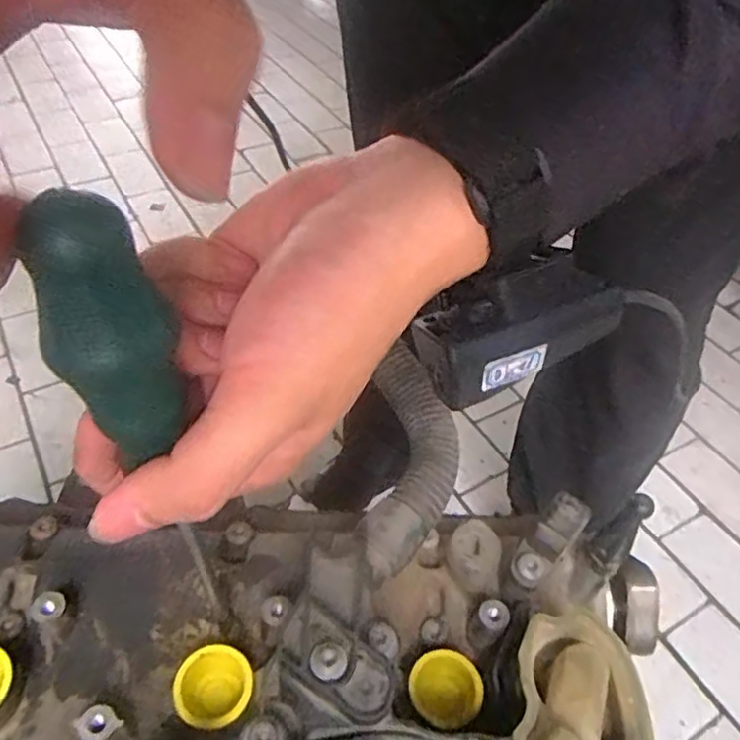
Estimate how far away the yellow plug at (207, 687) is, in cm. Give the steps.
Edge pixels: (212, 644), (212, 731)
True span ≈ 3.3 cm
Apparent span = 731 - 644 = 87 px
Focal length ≈ 660 px
Depth = focal length × true span / apparent span = 660 × 3.3 / 87 = 25.0 cm
